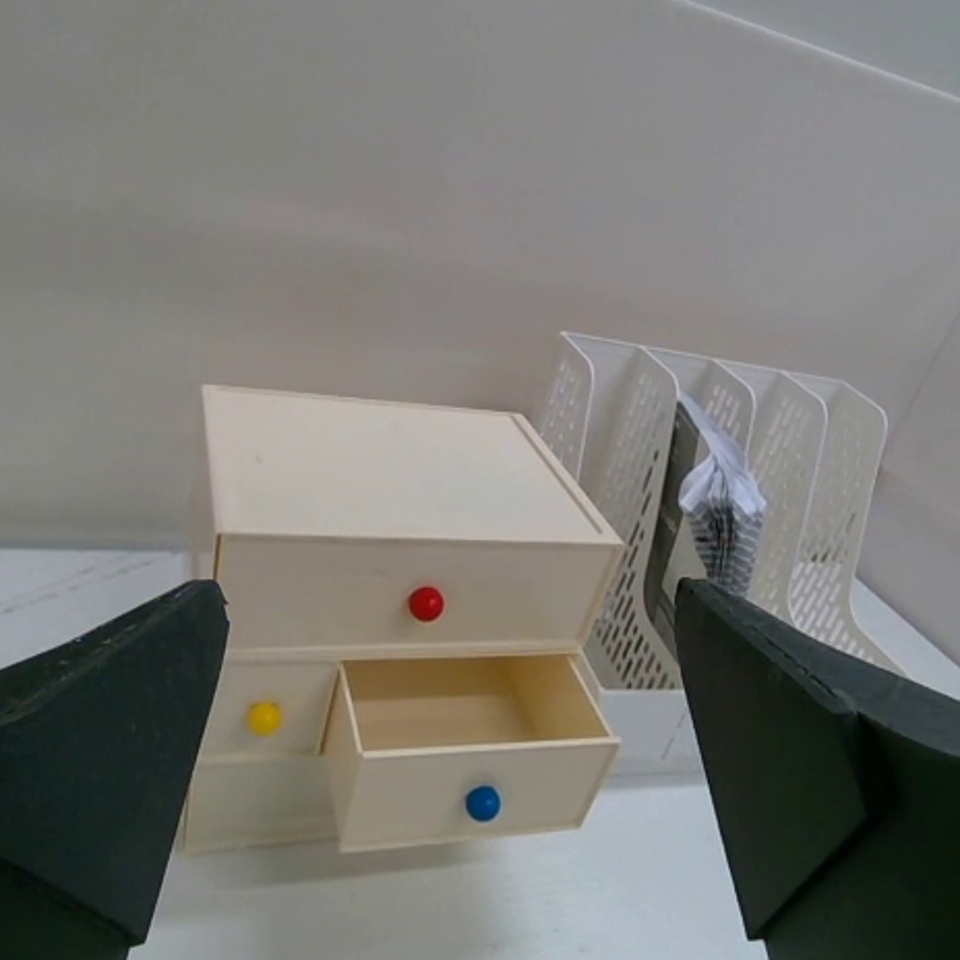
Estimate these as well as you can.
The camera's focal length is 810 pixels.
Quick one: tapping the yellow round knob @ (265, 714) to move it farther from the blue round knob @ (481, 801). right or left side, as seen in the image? right
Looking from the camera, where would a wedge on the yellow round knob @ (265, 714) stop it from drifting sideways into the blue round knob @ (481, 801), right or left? right
